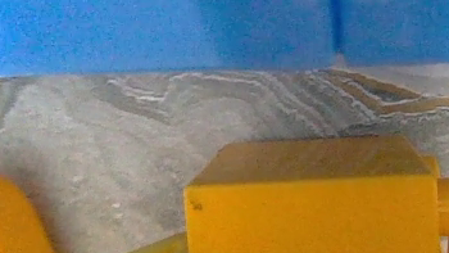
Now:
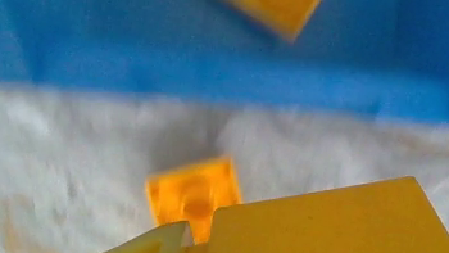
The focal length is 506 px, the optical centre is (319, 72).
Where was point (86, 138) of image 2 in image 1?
out of view
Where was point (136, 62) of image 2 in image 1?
out of view
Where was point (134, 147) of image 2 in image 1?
out of view
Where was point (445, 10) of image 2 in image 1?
out of view
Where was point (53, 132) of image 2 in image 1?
out of view
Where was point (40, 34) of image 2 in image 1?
out of view
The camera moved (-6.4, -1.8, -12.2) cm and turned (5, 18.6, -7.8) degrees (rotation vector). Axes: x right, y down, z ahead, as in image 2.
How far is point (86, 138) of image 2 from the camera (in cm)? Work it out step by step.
Match in image 1: out of view, so can't triangulate
Depth by eye ≈ 19.3 cm
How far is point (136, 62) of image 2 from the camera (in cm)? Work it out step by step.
Match in image 1: out of view, so can't triangulate
Depth by eye ≈ 14.5 cm
